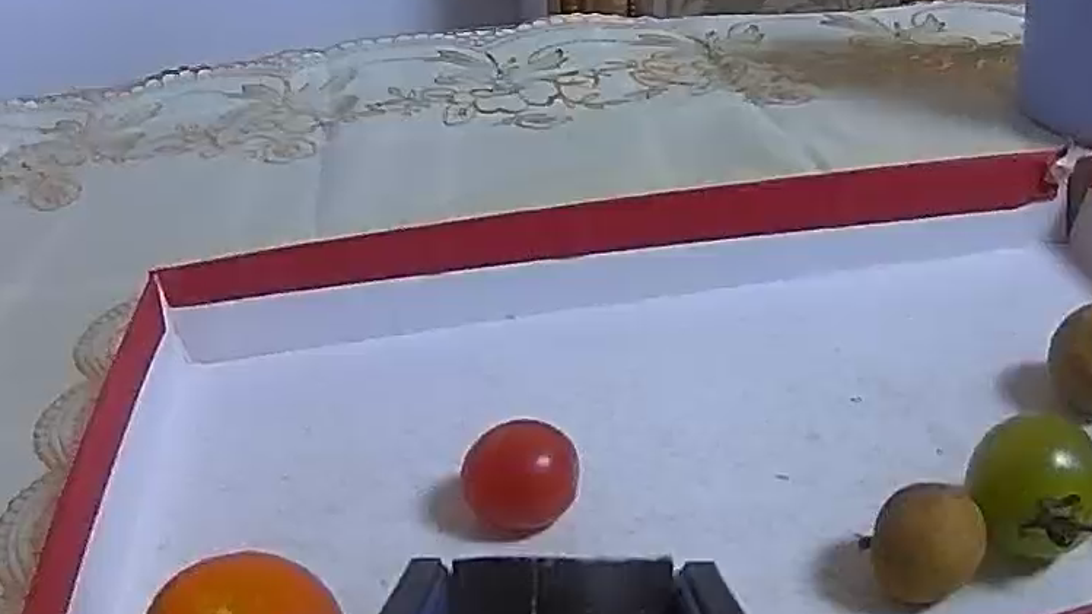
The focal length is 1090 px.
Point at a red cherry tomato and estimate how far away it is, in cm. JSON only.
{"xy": [518, 474], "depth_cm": 24.5}
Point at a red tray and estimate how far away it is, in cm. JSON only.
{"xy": [598, 236], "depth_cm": 33.5}
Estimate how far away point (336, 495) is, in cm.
27.3
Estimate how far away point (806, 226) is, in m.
0.34
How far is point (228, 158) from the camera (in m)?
0.49
